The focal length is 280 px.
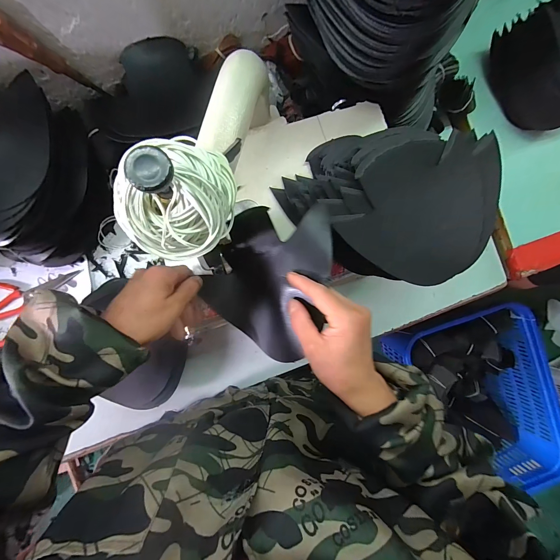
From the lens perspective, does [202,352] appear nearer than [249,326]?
No

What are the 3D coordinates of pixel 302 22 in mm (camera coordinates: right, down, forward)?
(29, -334, 367)

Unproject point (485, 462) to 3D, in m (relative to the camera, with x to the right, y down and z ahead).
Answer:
(0.222, 0.197, 0.306)

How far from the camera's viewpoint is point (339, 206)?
330 millimetres

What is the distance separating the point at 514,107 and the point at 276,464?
743 millimetres

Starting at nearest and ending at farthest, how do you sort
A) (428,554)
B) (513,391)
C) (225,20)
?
(428,554)
(225,20)
(513,391)

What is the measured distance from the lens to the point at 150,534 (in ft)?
0.625

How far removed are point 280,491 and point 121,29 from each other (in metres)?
0.563

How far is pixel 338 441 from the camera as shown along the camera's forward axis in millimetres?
344

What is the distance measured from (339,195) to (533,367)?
4.004ft

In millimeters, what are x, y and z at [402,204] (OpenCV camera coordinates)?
(144, -89, 331)

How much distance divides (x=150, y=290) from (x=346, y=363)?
0.204 metres

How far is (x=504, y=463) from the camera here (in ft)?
3.729

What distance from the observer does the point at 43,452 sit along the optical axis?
270 mm

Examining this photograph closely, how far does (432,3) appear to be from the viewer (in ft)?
0.829

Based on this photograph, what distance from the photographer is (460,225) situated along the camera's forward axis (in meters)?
0.340

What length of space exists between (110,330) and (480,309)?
3.741 feet

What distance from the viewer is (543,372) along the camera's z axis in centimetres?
102.6

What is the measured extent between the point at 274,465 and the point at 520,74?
0.752 metres

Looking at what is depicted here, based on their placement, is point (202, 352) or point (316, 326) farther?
point (202, 352)

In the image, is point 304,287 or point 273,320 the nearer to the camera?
point 304,287

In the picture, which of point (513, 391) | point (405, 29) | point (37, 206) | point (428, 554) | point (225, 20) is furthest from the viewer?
point (513, 391)

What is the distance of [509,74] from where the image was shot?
528mm
